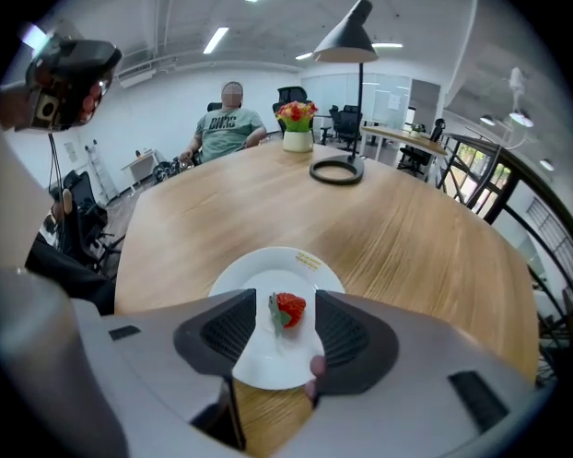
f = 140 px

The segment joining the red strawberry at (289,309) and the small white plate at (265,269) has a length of two inches.
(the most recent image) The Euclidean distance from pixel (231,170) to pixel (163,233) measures eleven inches.
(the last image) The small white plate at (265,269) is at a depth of seven inches.
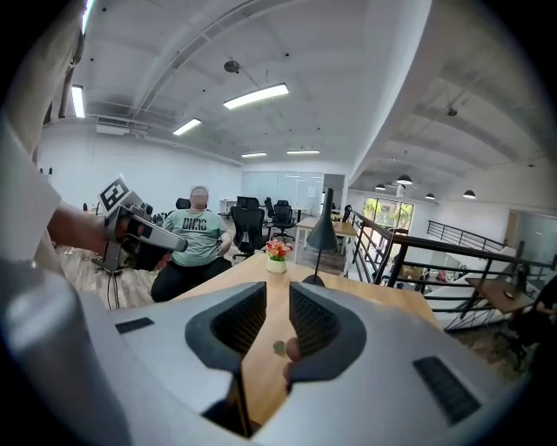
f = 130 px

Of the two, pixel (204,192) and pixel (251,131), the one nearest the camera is pixel (204,192).
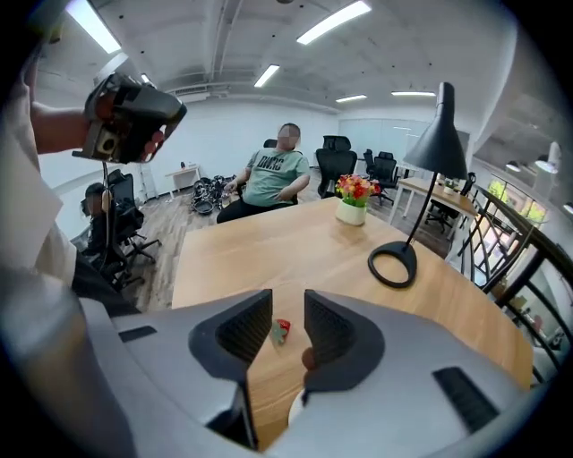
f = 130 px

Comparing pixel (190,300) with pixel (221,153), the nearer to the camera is pixel (190,300).
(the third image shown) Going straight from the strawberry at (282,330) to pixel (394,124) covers two hundred thirty-one inches.
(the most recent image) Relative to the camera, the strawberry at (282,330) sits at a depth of eight inches.
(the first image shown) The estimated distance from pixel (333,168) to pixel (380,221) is nine inches.
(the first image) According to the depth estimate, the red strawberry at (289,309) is five inches from the camera.
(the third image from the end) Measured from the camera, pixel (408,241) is seven inches away.
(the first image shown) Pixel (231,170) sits seventeen inches from the camera.
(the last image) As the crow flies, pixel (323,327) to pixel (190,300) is thirteen inches.
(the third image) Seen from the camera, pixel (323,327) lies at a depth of three inches.
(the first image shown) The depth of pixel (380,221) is nine inches.
